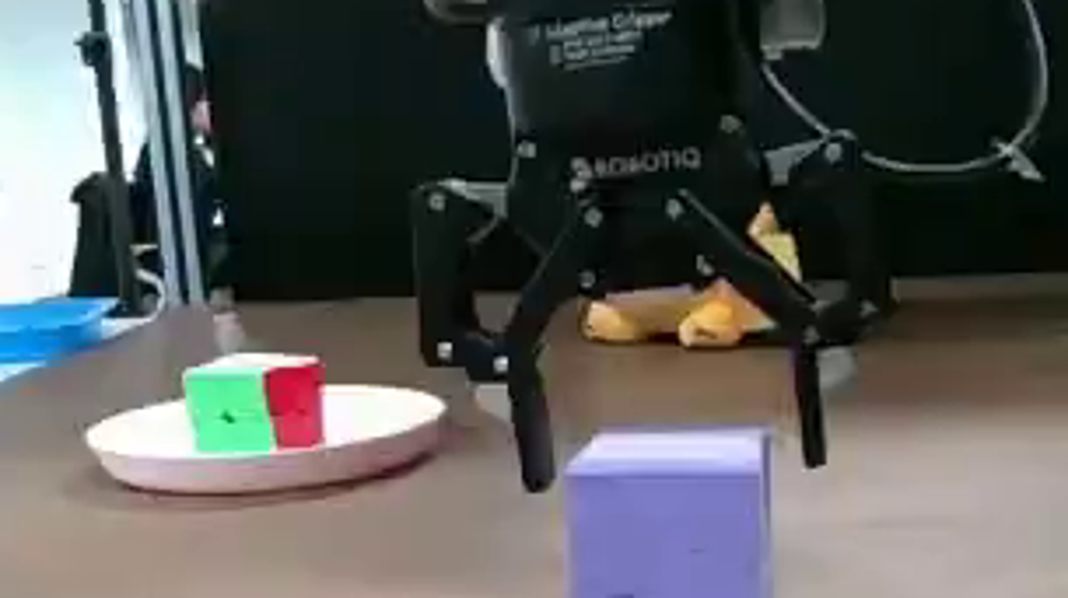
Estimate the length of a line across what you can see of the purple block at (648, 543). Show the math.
True size ≈ 6.0 cm
Endpoints: (572, 543), (768, 543)
Size in pixels = 768 − 572 = 196 px
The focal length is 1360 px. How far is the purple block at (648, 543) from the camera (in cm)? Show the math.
Depth = focal length × true size ÷ size in pixels = 1360 × 6.0 ÷ 196 = 41.6 cm
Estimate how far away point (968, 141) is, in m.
1.556
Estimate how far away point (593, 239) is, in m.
0.404
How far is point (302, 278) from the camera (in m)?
1.526
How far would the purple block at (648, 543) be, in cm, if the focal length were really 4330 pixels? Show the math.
Depth = focal length × true size ÷ size in pixels = 4330 × 6.0 ÷ 196 = 132.6 cm
